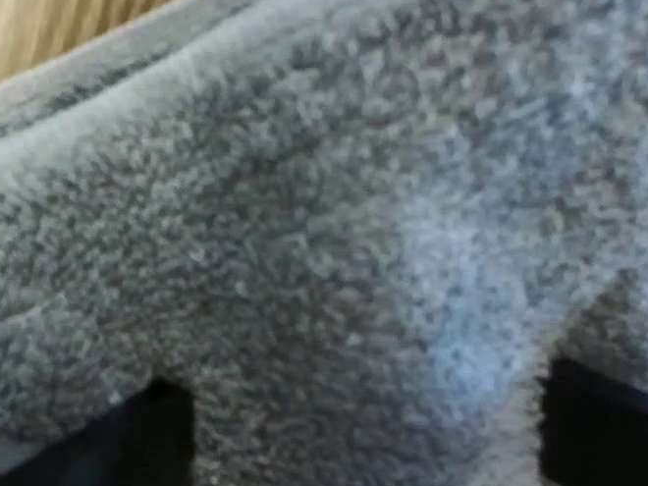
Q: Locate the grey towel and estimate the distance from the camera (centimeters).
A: (291, 235), 12 centimeters
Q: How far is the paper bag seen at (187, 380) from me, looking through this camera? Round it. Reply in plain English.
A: I can't tell, because I don't see any paper bag.
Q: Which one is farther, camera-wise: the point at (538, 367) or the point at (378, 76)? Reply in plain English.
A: The point at (538, 367) is the more distant one.
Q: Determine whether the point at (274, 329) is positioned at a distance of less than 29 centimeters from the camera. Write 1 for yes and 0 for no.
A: 1
